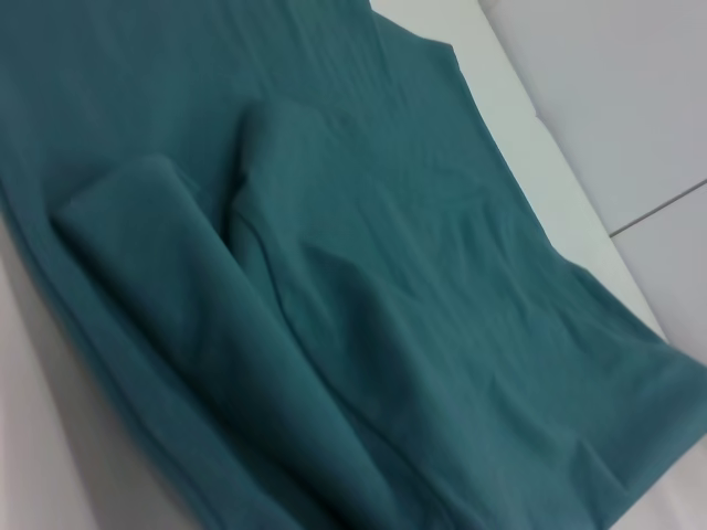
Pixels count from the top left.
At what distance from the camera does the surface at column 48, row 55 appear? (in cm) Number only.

26.2

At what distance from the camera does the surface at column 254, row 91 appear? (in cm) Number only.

37.1

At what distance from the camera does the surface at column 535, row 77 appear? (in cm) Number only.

94.5

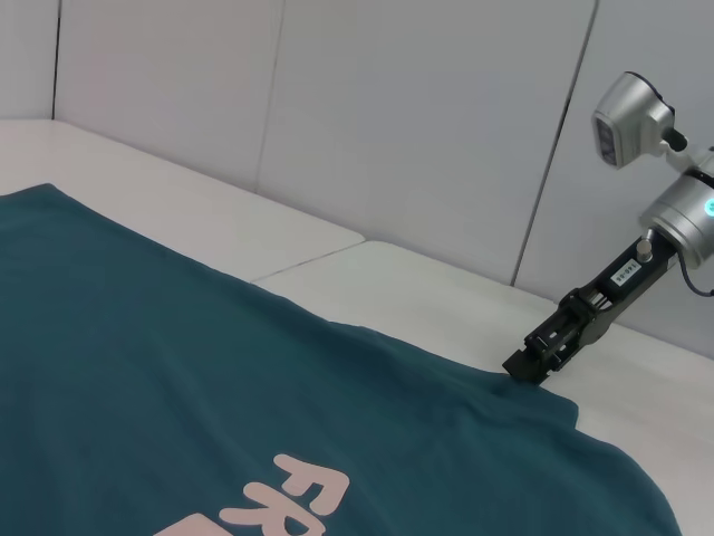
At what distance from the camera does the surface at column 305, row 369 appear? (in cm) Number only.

49.7

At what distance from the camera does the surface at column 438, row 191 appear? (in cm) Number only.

82.9

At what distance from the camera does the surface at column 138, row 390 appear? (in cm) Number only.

42.9

